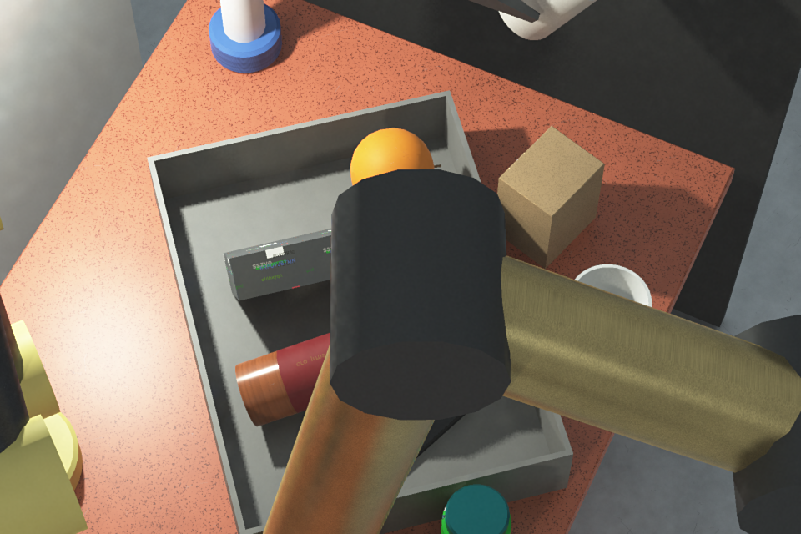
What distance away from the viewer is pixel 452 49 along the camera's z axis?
242.5 centimetres

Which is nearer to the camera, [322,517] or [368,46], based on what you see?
[322,517]

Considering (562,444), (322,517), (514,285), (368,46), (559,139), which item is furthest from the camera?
(368,46)

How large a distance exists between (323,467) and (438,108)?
2.390ft

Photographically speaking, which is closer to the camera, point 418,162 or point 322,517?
point 322,517

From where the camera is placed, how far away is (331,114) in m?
2.047

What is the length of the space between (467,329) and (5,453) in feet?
1.262

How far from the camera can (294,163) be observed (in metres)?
2.000

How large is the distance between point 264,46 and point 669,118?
0.540m

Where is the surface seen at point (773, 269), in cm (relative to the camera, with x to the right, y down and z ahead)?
(50.2, 0.4, 272.3)

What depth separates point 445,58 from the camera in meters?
2.081

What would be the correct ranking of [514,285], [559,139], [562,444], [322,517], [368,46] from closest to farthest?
1. [514,285]
2. [322,517]
3. [562,444]
4. [559,139]
5. [368,46]

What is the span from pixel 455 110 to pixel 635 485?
0.783 m

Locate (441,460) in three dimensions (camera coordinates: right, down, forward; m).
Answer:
(0.038, 0.177, 1.857)

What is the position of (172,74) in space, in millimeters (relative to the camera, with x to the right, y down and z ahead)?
(-233, -197, 2070)

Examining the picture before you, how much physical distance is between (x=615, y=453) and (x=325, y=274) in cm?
83.6

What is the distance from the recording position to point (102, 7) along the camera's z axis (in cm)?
223.3

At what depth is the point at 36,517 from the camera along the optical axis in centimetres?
133.9

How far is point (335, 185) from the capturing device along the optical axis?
6.568ft

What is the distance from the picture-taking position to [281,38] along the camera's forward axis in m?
2.080

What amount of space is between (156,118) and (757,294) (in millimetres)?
997

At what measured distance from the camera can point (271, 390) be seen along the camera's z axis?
1.825 meters

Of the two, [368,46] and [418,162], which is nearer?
[418,162]
